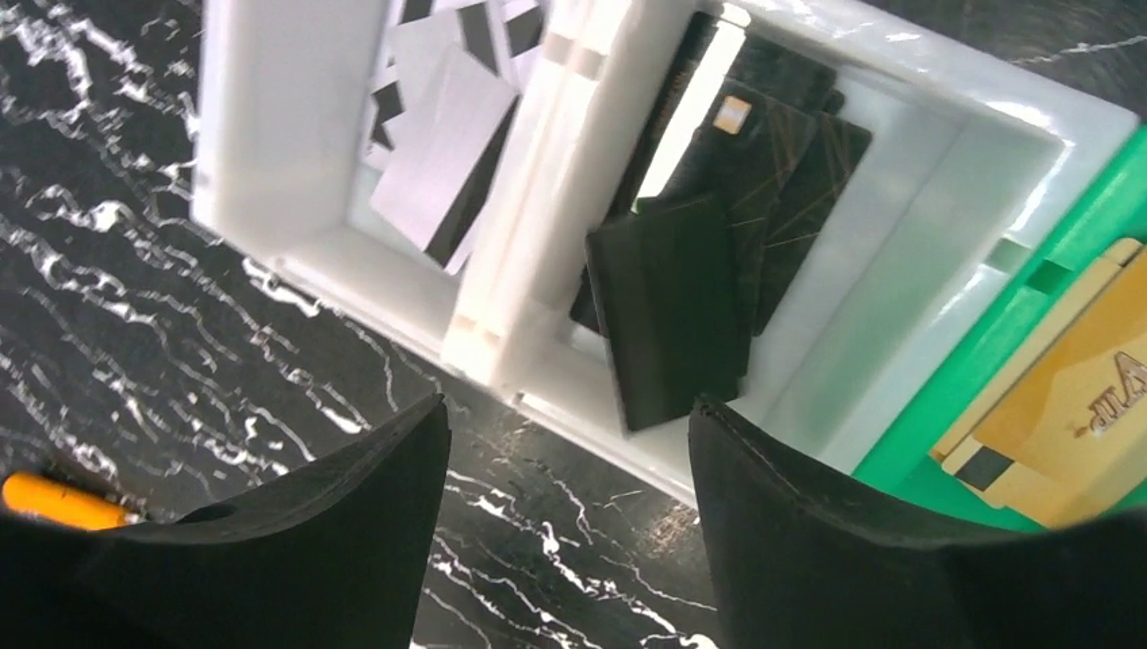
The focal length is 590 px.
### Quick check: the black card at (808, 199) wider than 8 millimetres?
Yep

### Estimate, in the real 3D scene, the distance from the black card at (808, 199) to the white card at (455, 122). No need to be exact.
146 millimetres

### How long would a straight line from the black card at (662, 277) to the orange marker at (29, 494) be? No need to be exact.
556 millimetres

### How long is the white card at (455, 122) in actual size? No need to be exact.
83 millimetres

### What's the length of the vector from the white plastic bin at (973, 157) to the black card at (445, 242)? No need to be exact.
202 millimetres

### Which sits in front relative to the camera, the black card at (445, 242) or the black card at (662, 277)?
The black card at (662, 277)

